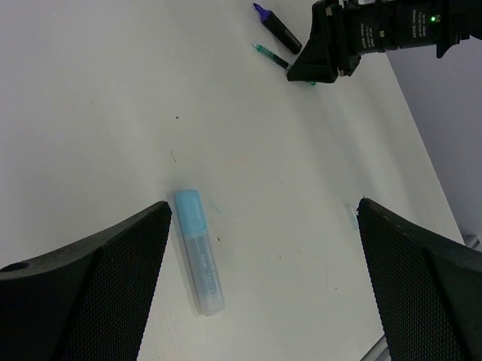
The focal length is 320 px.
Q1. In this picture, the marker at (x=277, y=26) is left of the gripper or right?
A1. right

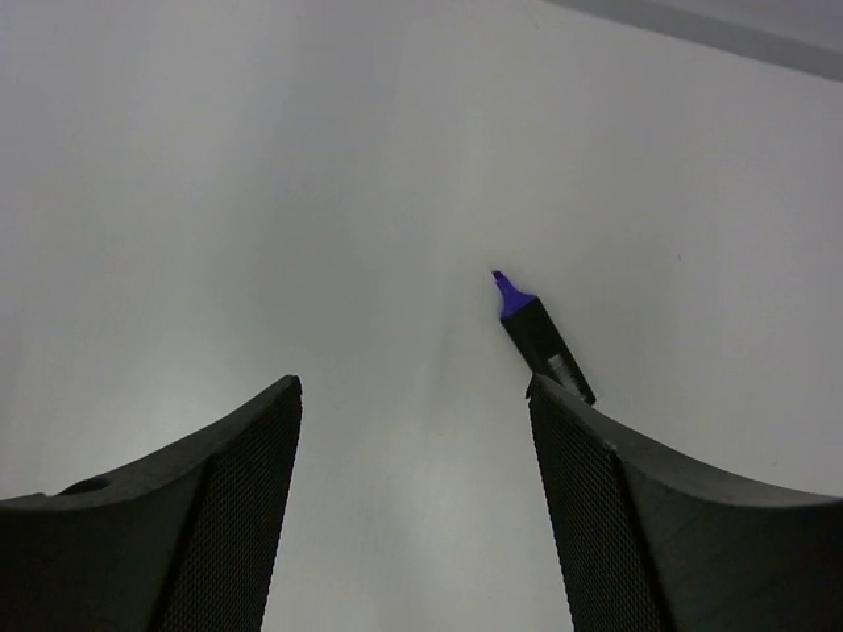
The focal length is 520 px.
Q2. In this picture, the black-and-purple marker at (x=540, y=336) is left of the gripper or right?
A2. right

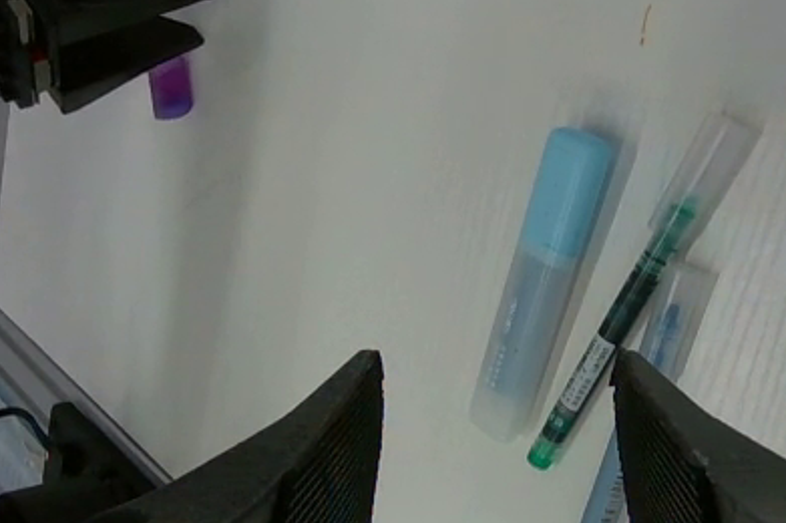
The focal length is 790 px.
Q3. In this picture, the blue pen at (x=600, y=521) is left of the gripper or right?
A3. right

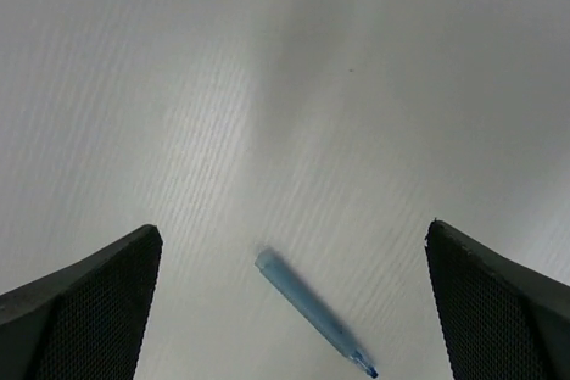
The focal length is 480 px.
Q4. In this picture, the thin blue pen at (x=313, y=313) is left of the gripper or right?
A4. right

